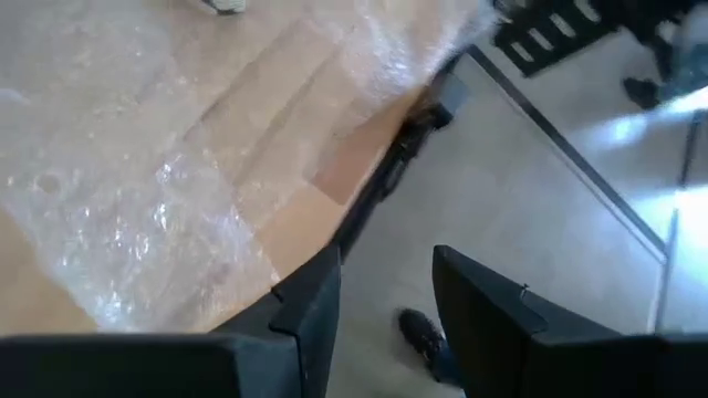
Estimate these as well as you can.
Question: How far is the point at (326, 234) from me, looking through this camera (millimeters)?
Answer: 302 millimeters

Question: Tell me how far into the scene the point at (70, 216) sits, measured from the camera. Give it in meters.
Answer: 0.229 meters

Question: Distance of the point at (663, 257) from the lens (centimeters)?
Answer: 186.0 centimeters

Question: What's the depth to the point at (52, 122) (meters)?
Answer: 0.232 meters

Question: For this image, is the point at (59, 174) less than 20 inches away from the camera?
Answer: Yes

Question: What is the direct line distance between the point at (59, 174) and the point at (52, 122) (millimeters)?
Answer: 35 millimeters

